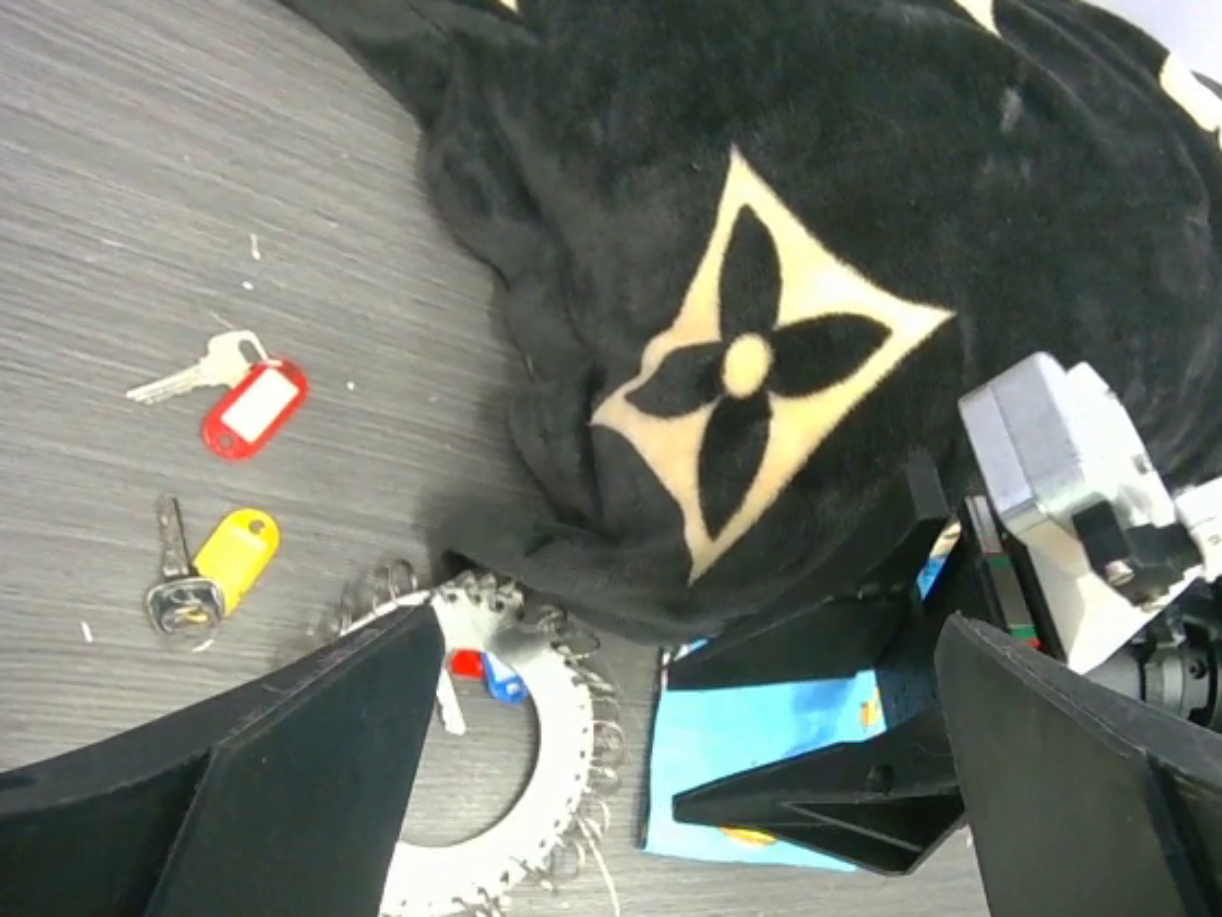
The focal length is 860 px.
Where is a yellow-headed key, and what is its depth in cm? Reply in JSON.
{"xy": [241, 546], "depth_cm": 33.7}
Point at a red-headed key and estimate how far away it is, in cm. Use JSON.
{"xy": [249, 415], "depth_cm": 34.4}
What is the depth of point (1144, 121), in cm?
39.8
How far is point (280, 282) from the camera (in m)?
0.361
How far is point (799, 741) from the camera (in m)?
0.495
